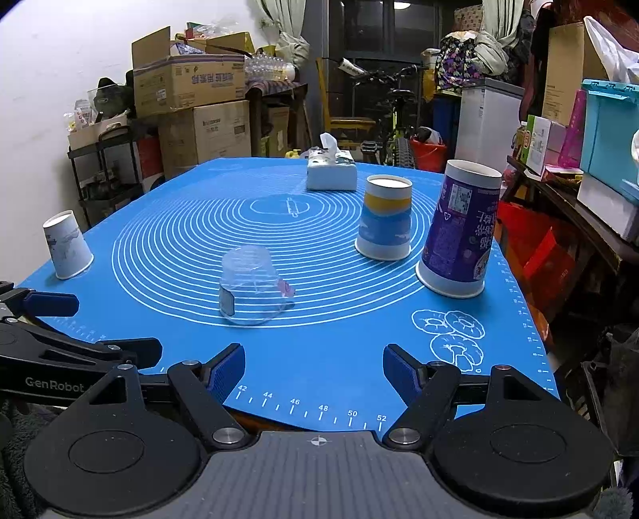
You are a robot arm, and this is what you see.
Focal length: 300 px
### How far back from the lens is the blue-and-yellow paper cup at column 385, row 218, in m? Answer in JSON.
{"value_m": 0.311}

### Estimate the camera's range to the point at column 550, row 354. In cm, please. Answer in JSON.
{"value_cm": 59.7}

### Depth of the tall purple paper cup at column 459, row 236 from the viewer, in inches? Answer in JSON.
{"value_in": 9.9}

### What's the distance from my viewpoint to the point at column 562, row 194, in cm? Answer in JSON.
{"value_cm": 63.3}

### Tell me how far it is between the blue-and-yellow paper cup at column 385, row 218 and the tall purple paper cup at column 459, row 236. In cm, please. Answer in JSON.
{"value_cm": 8.7}

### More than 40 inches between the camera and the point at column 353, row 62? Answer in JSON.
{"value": true}

